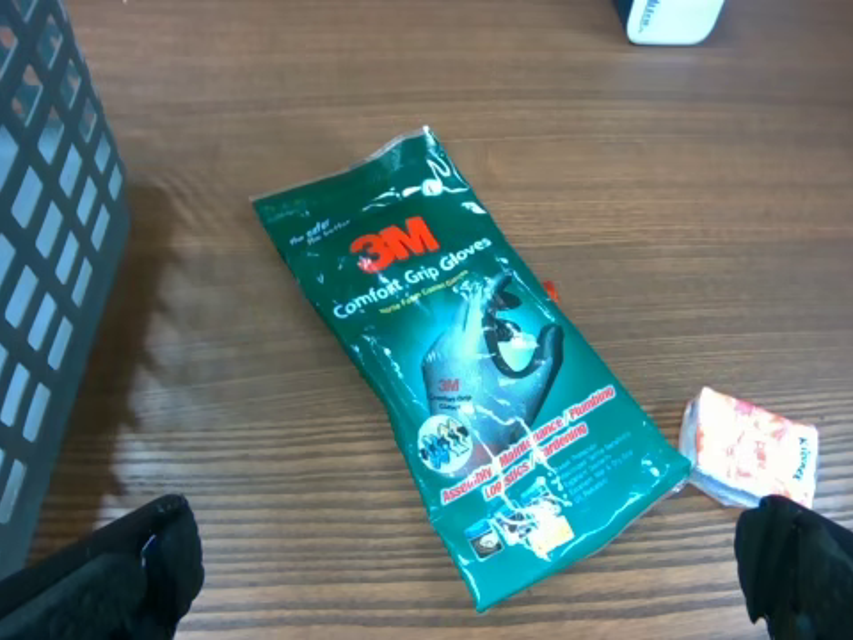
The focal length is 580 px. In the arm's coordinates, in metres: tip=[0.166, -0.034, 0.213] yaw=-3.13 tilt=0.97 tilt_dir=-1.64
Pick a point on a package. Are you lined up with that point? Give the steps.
Package: at (541, 459)
Spot straight below the gripper: (421, 605)
Gap right in the image ≈ 0.060 m
Gap up in the image ≈ 0.071 m
Image right, in the arm's axes = (cos(yaw), sin(yaw)) = (cos(-3.13), sin(-3.13)) = (-1.000, -0.012)
Image up, in the arm's axes = (-sin(yaw), cos(yaw)) = (0.012, -1.000)
Move = gap right × image right + gap up × image up = 0.060 × (-1.000, -0.012) + 0.071 × (0.012, -1.000) = (-0.059, -0.072) m
Goal = tip + move = (0.166, -0.034) + (-0.059, -0.072) = (0.107, -0.106) m
Length of the move = √((-0.059)² + (-0.072)²) = 0.093 m
Lined up (within 0.02 m)? 0.093 ≥ 0.02, so no
